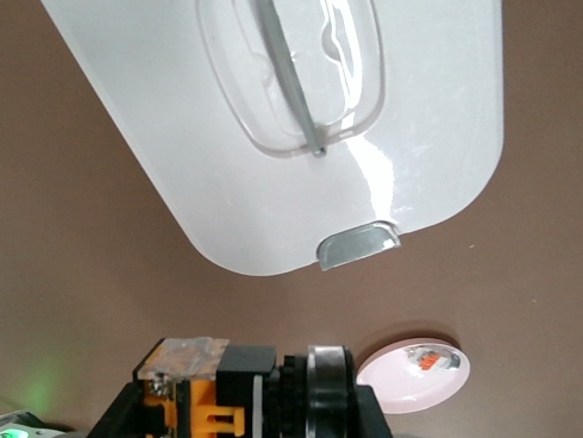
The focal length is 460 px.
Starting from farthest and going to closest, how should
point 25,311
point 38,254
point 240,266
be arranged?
point 25,311 → point 38,254 → point 240,266

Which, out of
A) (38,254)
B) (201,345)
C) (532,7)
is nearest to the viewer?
(201,345)

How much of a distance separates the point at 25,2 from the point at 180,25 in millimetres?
204

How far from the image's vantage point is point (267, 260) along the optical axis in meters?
0.358

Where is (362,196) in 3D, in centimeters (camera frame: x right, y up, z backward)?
(5.1, 1.5, -33.5)

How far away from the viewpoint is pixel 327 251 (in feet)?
1.174

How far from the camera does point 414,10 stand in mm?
267

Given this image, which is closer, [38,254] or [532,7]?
[532,7]

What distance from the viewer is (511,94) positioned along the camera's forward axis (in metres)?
0.471

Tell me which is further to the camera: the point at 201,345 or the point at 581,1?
the point at 581,1

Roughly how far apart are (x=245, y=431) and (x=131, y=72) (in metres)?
0.216

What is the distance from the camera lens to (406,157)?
32.2 centimetres

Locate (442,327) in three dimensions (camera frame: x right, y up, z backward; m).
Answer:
(0.222, -0.161, -0.678)

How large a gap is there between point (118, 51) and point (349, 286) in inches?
16.79

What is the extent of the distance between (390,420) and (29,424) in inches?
24.30

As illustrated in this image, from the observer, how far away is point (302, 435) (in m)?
0.135

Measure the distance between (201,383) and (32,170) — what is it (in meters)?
0.413

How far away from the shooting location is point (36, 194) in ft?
1.554

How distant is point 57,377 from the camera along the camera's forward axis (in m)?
0.655

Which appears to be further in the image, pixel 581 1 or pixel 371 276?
pixel 371 276

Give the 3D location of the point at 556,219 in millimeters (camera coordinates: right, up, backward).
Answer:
(327, -1, -577)

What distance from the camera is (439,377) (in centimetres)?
72.9
